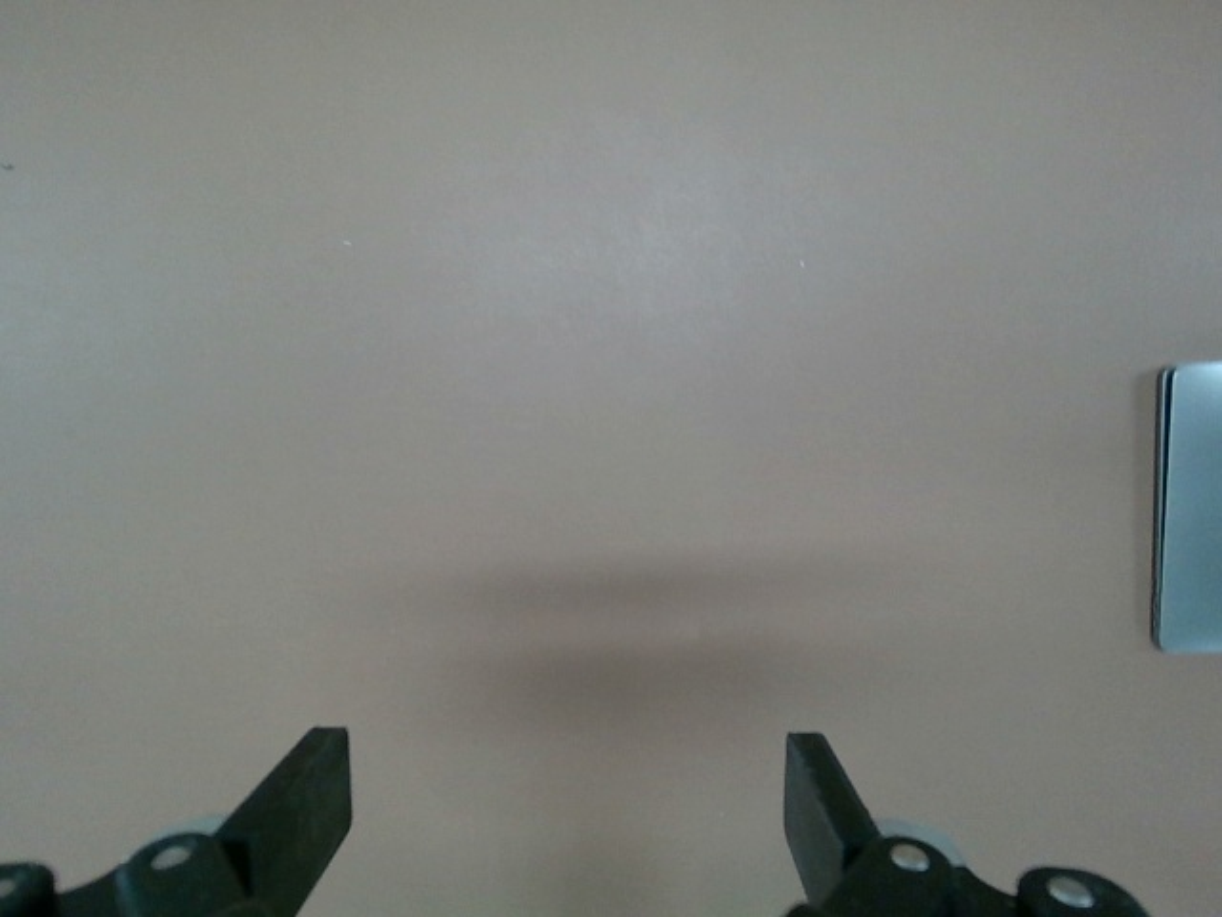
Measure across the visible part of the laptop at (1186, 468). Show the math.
Actual size ~ 20.9 cm
Edges: (1186, 363), (1186, 652)
Size in pixels = 652 - 363 = 289 px
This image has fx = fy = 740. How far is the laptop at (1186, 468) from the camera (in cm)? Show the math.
Distance from the camera = focal length * actual size / size in pixels = 740 * 20.9 / 289 = 53.5 cm
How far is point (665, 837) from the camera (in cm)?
57.4
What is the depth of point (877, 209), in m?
0.52
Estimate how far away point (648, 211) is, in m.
0.52
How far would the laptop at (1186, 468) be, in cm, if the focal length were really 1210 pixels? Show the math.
Distance from the camera = focal length * actual size / size in pixels = 1210 * 20.9 / 289 = 87.5 cm
